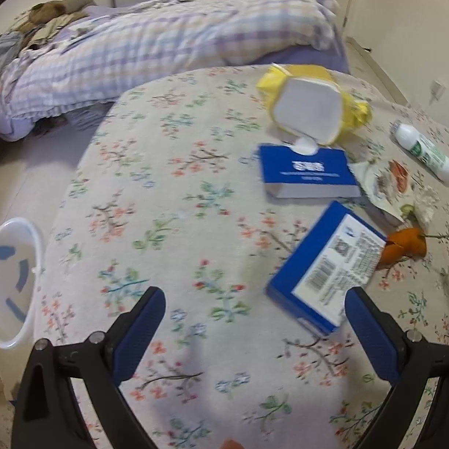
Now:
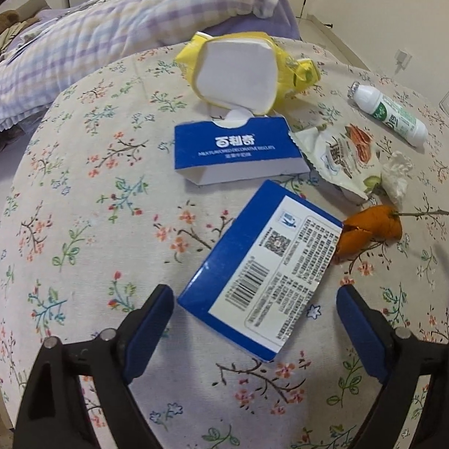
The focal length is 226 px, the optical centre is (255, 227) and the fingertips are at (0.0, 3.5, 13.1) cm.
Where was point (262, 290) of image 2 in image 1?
[330, 280]
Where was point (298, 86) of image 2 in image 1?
[356, 125]
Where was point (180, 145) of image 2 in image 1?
[265, 163]
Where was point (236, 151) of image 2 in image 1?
[309, 175]
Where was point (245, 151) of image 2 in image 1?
[317, 176]
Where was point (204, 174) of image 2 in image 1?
[282, 190]
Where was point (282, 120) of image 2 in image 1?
[341, 152]
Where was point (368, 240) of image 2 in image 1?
[401, 254]
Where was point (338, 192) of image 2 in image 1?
[380, 215]
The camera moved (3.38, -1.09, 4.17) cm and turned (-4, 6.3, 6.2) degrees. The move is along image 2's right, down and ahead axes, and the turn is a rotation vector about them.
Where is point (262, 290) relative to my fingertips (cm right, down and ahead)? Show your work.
In image 1: (330, 280)
Lens distortion: too large to triangulate
Estimated depth ≈ 10.7 cm
Right of the camera = (x - centre x) · depth / focal length = (262 - 255) · 10.7 / 226 = 0.3 cm
Down from the camera = (y - centre y) · depth / focal length = (290 - 227) · 10.7 / 226 = 3.0 cm
From the fingertips = (right, down, depth) - fingertips = (0.3, 3.0, 10.7) - (0.0, 3.5, 13.1) = (0.3, -0.5, -2.4) cm
Between the fingers? maybe
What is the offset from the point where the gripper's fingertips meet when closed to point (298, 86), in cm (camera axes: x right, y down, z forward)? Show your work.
In image 1: (356, 125)
Lens distortion: too large to triangulate
Estimated depth ≈ 15.9 cm
Right of the camera ≈ 3.6 cm
Down from the camera ≈ -11.7 cm
From the fingertips = (right, down, depth) - fingertips = (3.6, -11.7, 15.9) - (0.0, 3.5, 13.1) = (3.6, -15.2, 2.8) cm
Between the fingers? no
